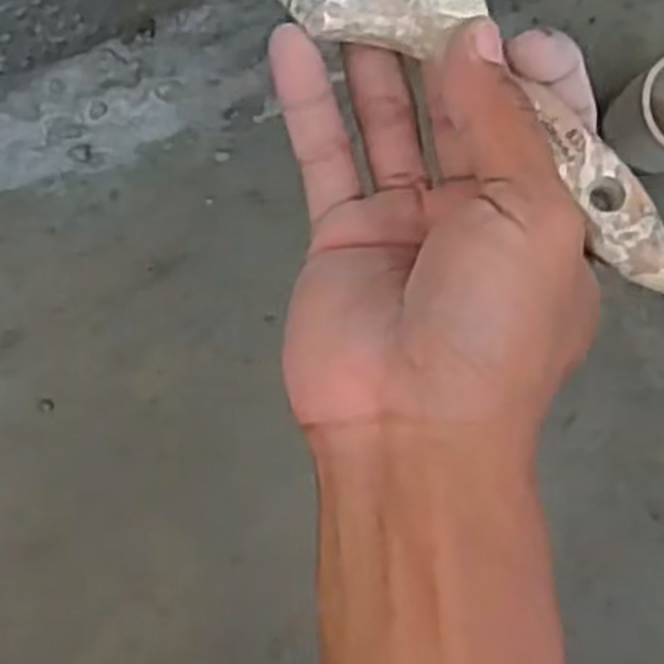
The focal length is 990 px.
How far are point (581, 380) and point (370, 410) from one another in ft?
0.743

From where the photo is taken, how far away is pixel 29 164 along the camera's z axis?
43.8 cm

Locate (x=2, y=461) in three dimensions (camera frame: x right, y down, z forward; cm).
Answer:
(-14.5, 5.7, 43.7)

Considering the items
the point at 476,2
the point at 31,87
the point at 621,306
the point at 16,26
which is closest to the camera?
the point at 476,2

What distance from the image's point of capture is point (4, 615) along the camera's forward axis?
1.430ft

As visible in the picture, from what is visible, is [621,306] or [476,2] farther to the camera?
[621,306]

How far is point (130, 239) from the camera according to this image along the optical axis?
0.447 metres

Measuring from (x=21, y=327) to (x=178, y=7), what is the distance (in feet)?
0.517

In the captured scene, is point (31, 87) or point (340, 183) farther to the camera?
point (31, 87)

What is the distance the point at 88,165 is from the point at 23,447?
0.129 meters

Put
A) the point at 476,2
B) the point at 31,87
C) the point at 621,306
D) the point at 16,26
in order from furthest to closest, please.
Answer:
the point at 621,306 > the point at 31,87 > the point at 16,26 > the point at 476,2

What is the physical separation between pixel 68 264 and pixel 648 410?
0.279 meters

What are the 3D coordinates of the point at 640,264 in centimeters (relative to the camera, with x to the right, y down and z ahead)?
(9.0, -2.0, 29.2)

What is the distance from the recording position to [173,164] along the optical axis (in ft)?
1.479

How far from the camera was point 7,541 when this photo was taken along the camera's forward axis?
43.7 centimetres

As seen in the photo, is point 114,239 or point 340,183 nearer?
point 340,183

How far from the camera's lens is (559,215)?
0.268 metres

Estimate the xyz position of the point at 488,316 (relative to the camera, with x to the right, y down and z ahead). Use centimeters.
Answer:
(4.0, -0.4, 25.6)

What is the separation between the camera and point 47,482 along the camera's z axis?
440 mm

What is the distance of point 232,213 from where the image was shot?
0.454 metres

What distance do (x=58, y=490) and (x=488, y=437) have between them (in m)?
0.244

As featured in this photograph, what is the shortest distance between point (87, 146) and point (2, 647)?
0.730 ft

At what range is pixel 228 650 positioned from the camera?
0.446 m
